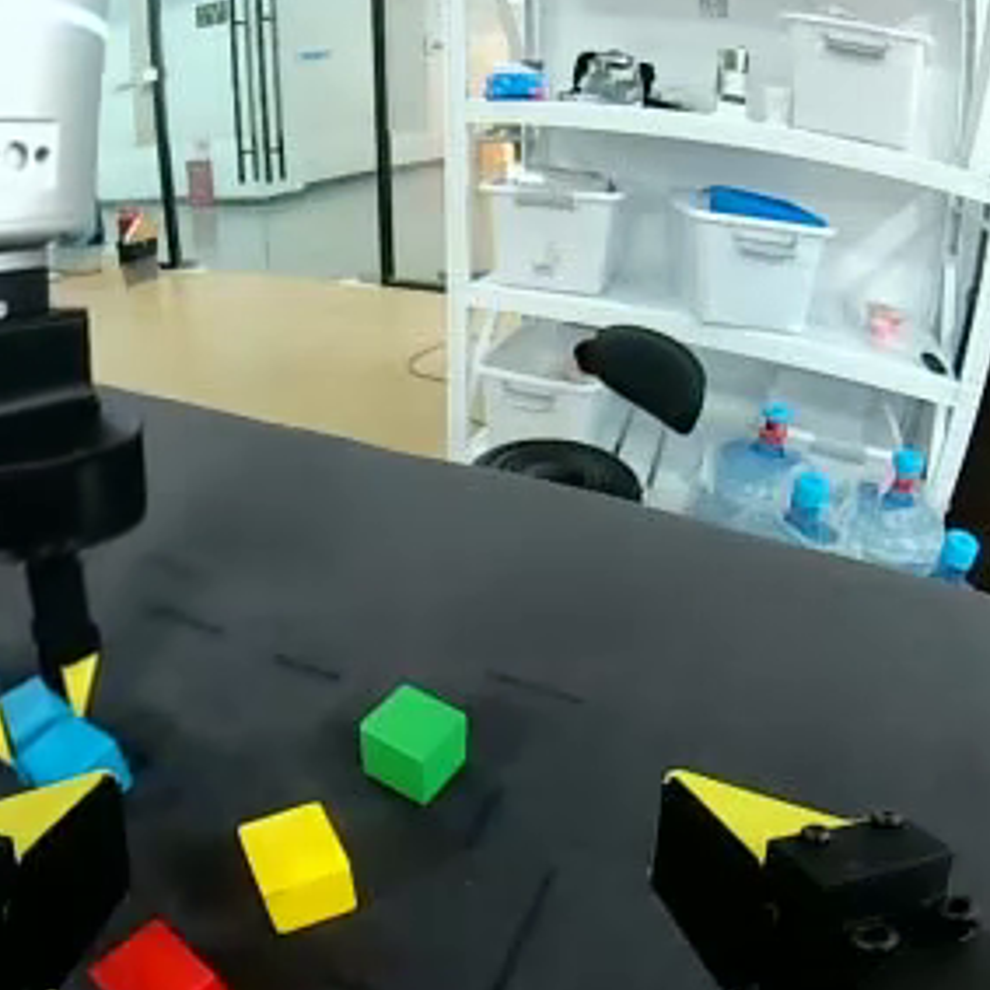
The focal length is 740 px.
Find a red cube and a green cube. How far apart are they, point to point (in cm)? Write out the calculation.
Red cube: at (152, 977), depth: about 18.1 cm
Green cube: at (414, 732), depth: about 27.0 cm
Offset across the image: about 9.7 cm
Depth offset = 27.0 - 18.1 = 8.9 cm
Distance = sqrt(offset across the image^2 + depth offset^2) = sqrt(9.7^2 + 8.9^2) = 13.2 cm
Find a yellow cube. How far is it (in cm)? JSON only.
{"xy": [299, 862], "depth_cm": 22.0}
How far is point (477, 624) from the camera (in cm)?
36.7
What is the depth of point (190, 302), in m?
3.484
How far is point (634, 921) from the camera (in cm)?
22.6
